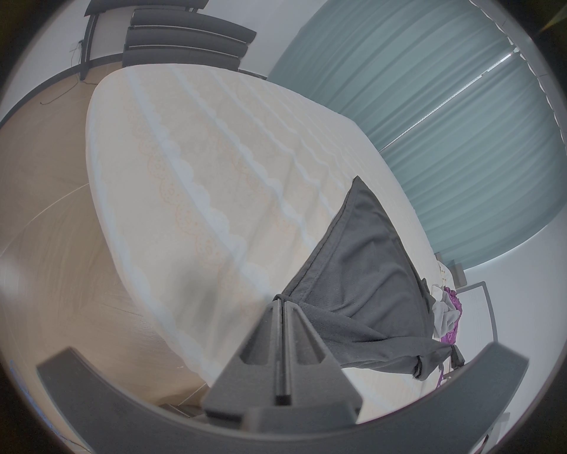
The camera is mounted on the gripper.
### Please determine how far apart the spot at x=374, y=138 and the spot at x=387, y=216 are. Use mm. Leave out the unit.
1379

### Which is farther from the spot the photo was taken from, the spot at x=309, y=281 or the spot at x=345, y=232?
spot at x=345, y=232

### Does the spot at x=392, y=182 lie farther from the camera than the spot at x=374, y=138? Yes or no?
No.

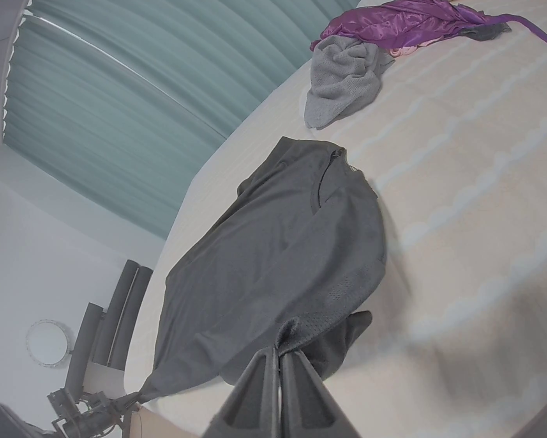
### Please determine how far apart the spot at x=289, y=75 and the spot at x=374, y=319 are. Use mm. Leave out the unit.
1651

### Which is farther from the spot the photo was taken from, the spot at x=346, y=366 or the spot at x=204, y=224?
spot at x=204, y=224

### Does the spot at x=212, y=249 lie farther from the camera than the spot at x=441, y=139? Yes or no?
Yes.

